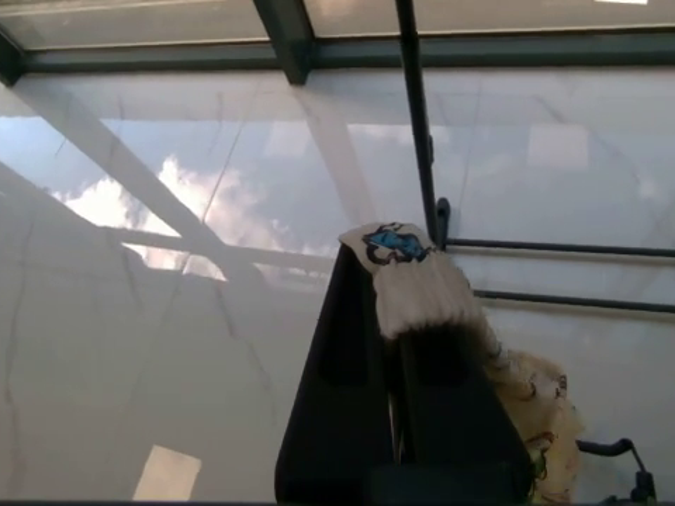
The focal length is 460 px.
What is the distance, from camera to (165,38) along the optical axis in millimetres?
1550

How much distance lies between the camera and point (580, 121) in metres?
1.243

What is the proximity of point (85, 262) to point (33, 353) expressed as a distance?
30.0cm

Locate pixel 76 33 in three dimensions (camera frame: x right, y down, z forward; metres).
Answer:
(-0.910, -0.768, 1.583)

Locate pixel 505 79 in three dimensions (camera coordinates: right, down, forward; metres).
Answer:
(0.489, -0.508, 1.336)

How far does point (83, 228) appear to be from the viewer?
145.3cm

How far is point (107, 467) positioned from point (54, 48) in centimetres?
149.4

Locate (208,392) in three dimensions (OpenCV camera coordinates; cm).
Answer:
(-33.1, 35.9, 117.0)

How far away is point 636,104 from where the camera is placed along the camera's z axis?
4.017ft

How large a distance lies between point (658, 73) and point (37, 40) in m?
2.038

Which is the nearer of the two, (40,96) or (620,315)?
(620,315)

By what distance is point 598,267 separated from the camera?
1.114 m

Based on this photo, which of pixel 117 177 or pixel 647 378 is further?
pixel 117 177

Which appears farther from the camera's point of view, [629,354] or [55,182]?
[55,182]

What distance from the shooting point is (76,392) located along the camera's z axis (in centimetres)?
124.8

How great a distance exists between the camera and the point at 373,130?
136.8 cm

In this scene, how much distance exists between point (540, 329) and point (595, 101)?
65.7 centimetres

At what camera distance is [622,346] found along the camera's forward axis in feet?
3.431

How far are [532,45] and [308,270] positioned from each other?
2.981 ft

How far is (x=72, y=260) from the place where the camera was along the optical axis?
1.417 metres

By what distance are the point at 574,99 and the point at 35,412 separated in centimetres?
173.0
